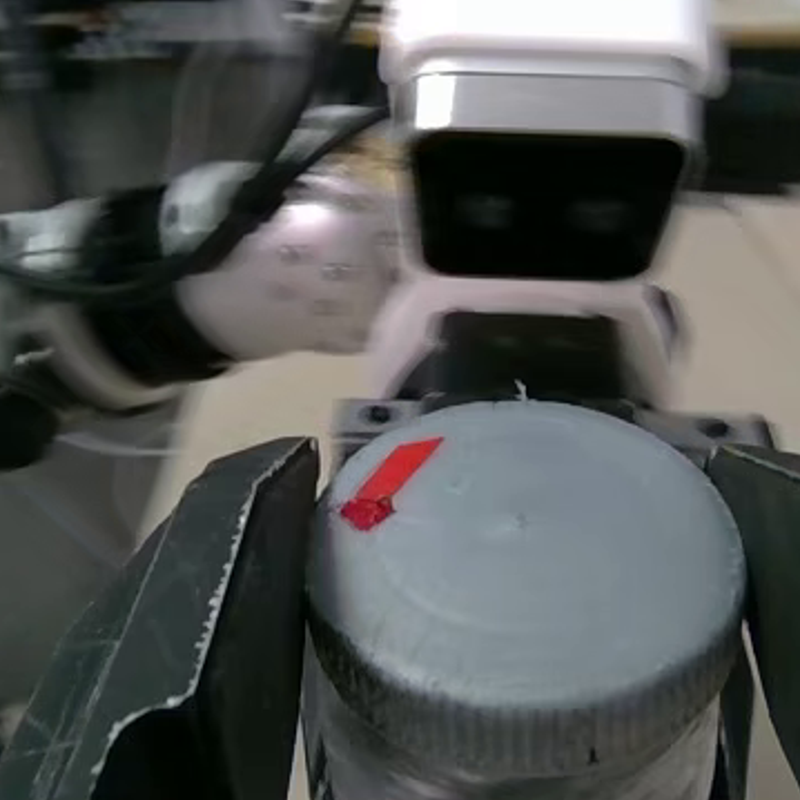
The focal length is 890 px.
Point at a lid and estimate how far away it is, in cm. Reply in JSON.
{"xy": [522, 576], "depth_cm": 8.7}
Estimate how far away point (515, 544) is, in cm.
9.0
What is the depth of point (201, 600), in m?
0.07
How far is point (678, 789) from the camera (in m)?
0.09
